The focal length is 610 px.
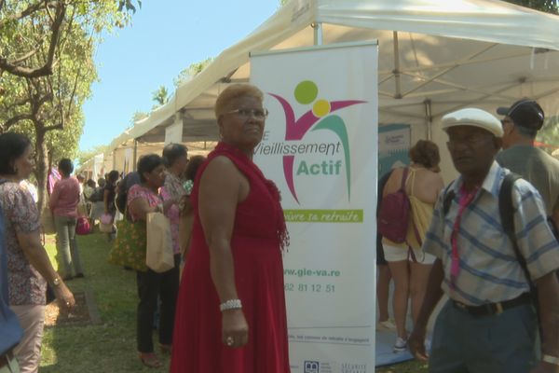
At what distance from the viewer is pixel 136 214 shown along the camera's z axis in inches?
204

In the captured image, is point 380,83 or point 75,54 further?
point 75,54

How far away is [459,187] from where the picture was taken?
255 centimetres

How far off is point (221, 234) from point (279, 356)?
0.61m

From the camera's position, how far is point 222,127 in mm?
2664

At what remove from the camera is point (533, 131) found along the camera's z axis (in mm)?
3143

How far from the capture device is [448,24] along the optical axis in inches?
165

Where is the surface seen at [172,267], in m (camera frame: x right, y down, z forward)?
(-0.91, 0.69, 5.17)

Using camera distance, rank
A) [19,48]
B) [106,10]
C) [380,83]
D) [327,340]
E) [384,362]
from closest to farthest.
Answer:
[327,340] < [384,362] < [380,83] < [106,10] < [19,48]

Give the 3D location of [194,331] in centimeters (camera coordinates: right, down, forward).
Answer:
(-36, 61, 257)

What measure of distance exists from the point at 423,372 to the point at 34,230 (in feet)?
11.1

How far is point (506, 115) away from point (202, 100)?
591 centimetres

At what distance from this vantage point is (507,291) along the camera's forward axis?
2.29 metres

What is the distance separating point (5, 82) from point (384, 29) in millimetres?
19238

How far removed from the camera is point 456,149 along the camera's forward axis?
2418 millimetres

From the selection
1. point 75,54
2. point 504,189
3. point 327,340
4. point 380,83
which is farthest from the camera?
point 75,54

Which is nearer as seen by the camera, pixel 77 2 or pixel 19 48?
pixel 77 2

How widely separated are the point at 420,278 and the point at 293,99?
220 centimetres

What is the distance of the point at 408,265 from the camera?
18.6 ft

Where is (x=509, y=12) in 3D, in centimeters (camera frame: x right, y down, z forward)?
(157, -119, 415)

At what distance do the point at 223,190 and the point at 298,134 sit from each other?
2.03m

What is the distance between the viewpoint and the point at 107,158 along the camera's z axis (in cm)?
2273

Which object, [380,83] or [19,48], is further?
[19,48]
